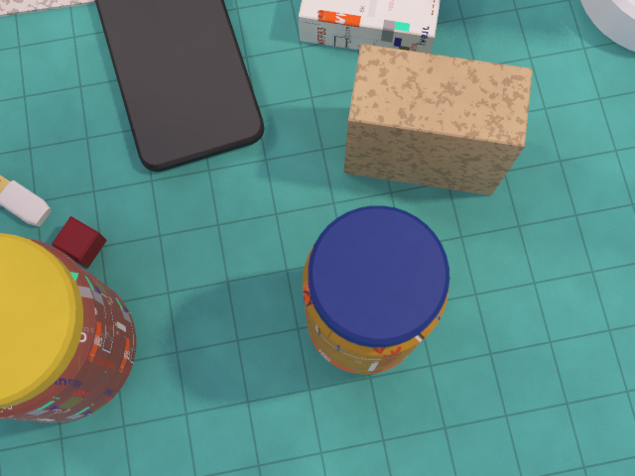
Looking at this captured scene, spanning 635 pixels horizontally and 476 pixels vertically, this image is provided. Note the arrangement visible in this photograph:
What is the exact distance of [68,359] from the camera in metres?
0.33

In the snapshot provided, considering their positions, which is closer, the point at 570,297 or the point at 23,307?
the point at 23,307

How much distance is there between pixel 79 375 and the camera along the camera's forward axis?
339 mm

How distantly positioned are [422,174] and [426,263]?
0.12 m

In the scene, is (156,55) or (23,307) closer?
(23,307)

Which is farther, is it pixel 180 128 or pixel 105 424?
pixel 180 128

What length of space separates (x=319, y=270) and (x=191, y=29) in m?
0.21

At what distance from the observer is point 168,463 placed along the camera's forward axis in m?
0.41

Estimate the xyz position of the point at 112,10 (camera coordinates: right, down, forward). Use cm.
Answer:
(-12.0, -13.4, 46.2)

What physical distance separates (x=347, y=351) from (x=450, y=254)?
125 millimetres

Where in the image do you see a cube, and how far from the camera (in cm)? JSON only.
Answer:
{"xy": [79, 242], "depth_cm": 41.8}

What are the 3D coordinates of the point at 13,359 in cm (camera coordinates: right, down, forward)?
(-12.3, 4.9, 31.7)

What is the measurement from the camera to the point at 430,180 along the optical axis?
1.428ft

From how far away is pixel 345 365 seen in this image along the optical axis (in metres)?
0.39

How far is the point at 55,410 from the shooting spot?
35.3 centimetres

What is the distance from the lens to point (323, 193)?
44.4 centimetres

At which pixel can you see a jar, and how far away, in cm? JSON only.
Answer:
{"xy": [374, 288], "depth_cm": 31.4}

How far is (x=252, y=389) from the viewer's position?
416 millimetres

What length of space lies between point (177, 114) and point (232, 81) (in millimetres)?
37
